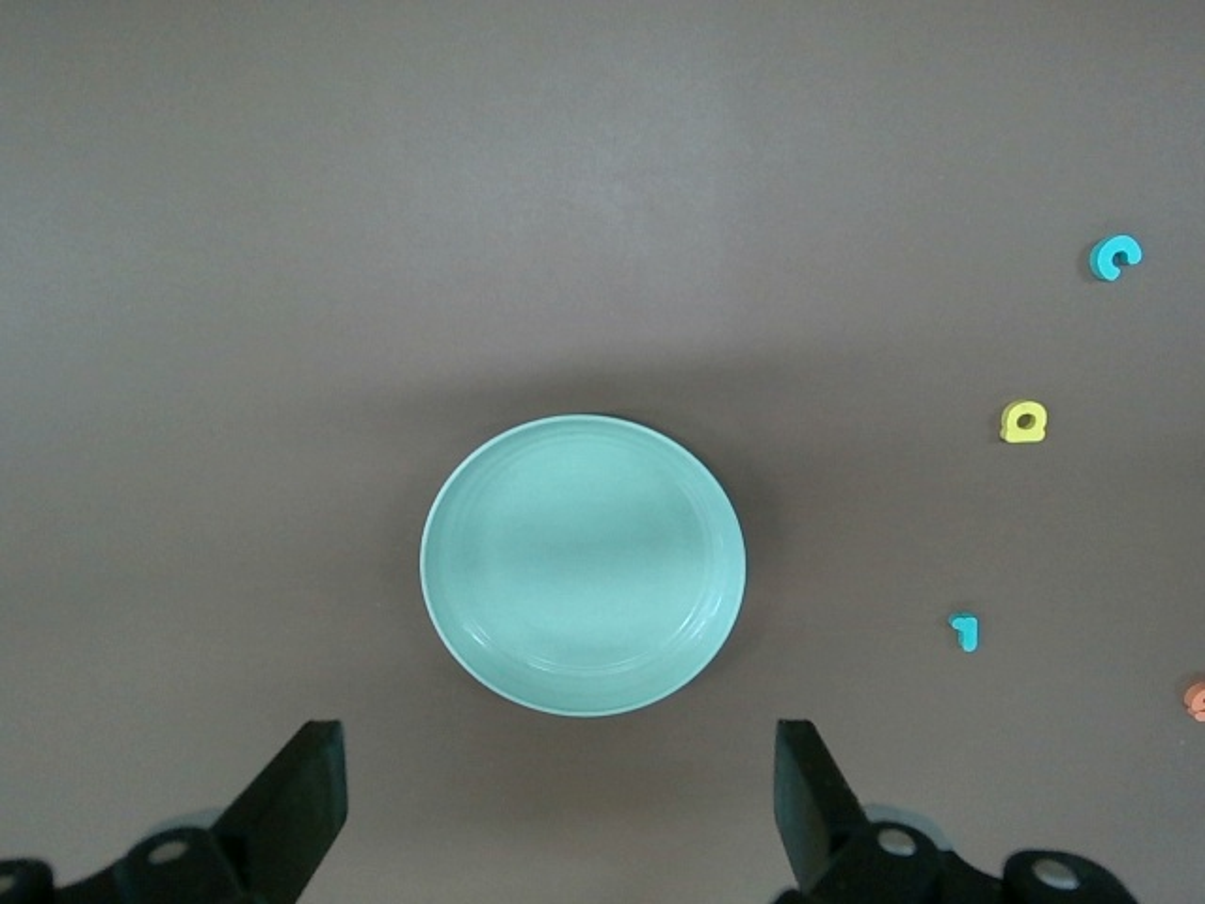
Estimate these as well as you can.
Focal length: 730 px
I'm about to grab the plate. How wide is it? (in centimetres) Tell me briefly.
Approximately 19.7 centimetres.
